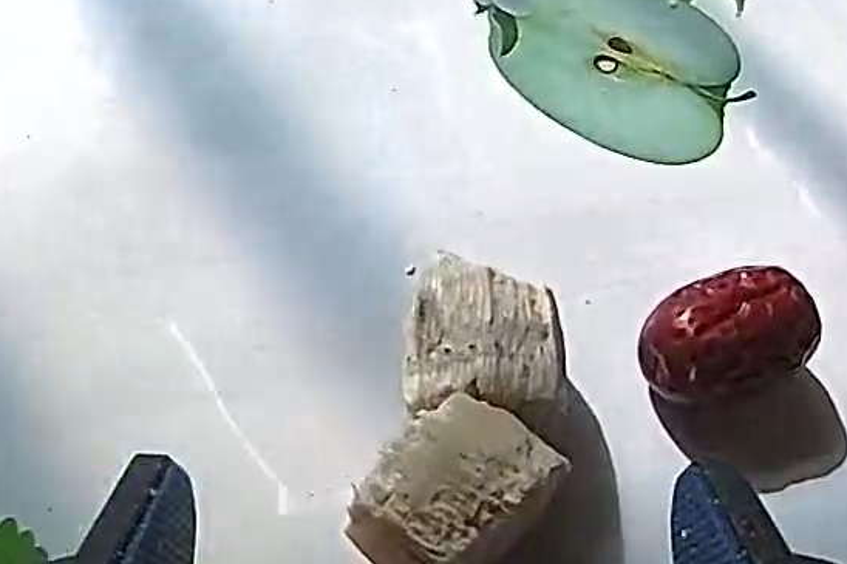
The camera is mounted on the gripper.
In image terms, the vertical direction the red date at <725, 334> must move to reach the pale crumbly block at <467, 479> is down.
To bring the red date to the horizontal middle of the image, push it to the left.
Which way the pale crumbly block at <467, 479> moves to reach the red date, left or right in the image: right.
